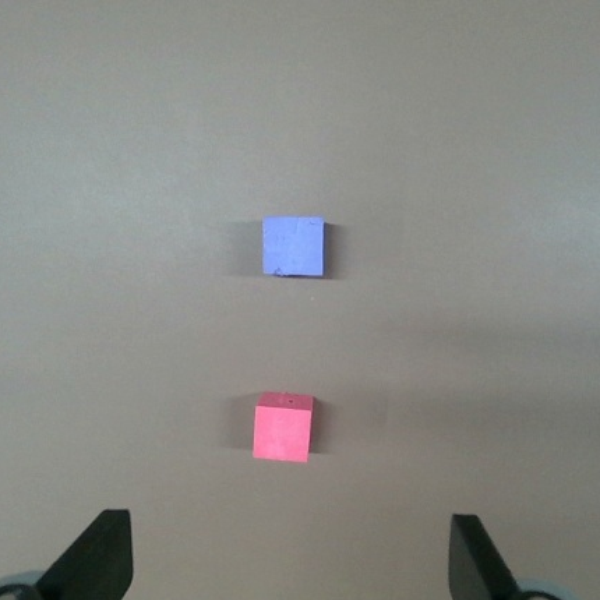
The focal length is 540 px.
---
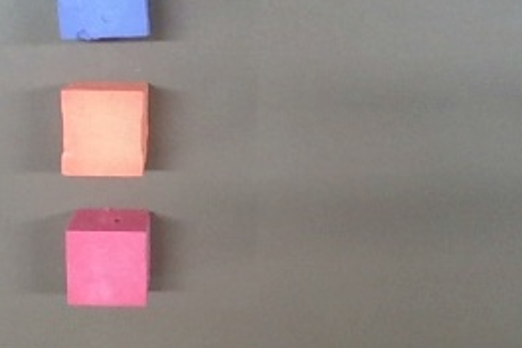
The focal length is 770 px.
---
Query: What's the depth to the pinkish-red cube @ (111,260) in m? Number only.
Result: 0.572
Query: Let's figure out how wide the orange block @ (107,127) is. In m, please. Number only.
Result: 0.063
